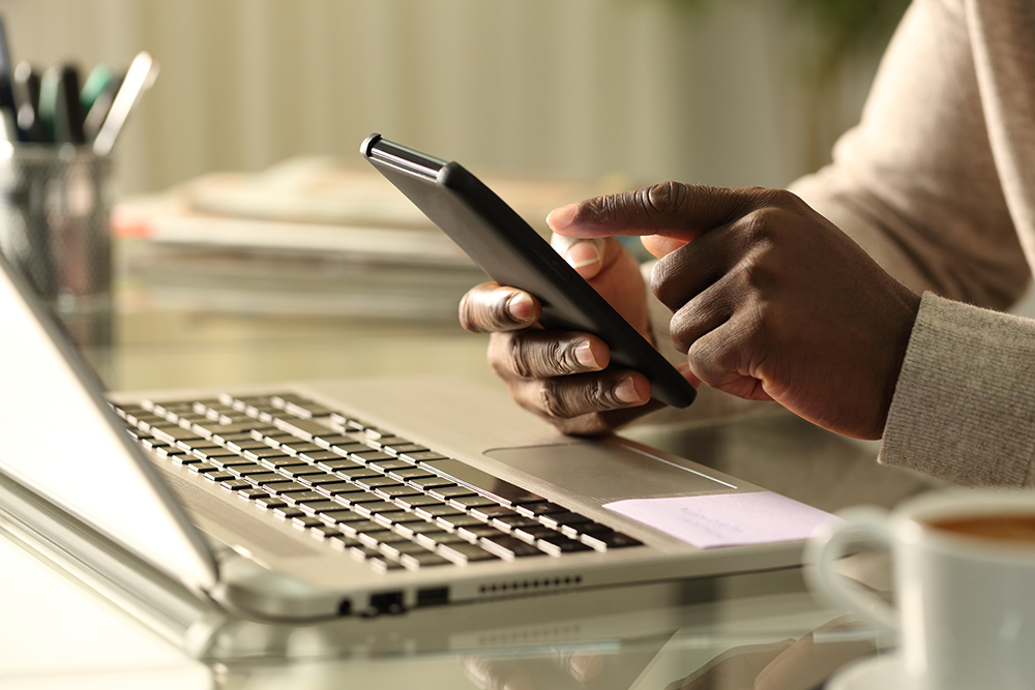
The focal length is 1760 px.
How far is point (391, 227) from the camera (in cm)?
121.2
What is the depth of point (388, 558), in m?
0.564
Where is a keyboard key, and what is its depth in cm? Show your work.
Position in the image: (482, 481)
Endpoints: (422, 460), (542, 500)
Size in pixels = sqrt((542 - 422)**2 + (500 - 460)**2) = 126 px
True size ~ 4.7 cm
Depth = focal length * true size / size in pixels = 1760 * 4.7 / 126 = 65.7 cm
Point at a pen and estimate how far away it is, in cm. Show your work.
Position in the image: (125, 101)
Endpoints: (96, 154), (149, 55)
Size in pixels = sqrt((149 - 96)**2 + (154 - 55)**2) = 112 px
True size ~ 7.6 cm
Depth = focal length * true size / size in pixels = 1760 * 7.6 / 112 = 119.4 cm
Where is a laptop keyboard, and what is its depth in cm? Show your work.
Position in the image: (360, 484)
Endpoints: (112, 406), (638, 542)
Size in pixels = sqrt((638 - 112)**2 + (542 - 406)**2) = 543 px
True size ~ 19.9 cm
Depth = focal length * true size / size in pixels = 1760 * 19.9 / 543 = 64.5 cm
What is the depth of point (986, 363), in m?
0.663
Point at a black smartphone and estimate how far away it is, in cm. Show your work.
Position in the image: (522, 259)
Endpoints: (373, 135), (692, 398)
Size in pixels = sqrt((692 - 373)**2 + (398 - 135)**2) = 413 px
True size ~ 16.2 cm
Depth = focal length * true size / size in pixels = 1760 * 16.2 / 413 = 69.0 cm
